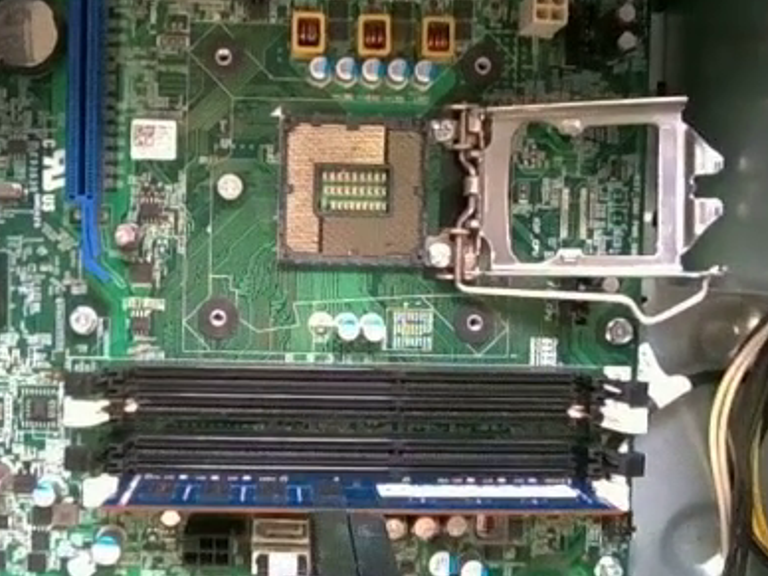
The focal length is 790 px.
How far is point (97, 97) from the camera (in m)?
0.216
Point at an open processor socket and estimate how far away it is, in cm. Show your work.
Pixel: (355, 189)
Endpoints: (282, 190), (423, 194)
Size in pixels = sqrt((423 - 282)^2 + (194 - 190)^2) = 141 px
Physical size: about 4.1 cm
Depth = focal length * physical size / size in pixels = 790 * 4.1 / 141 = 23.0 cm
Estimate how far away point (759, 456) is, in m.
0.245
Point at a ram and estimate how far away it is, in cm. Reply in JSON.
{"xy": [470, 487], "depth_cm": 21.8}
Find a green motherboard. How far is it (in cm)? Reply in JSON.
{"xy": [230, 268], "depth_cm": 22.9}
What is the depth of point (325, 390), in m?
0.225
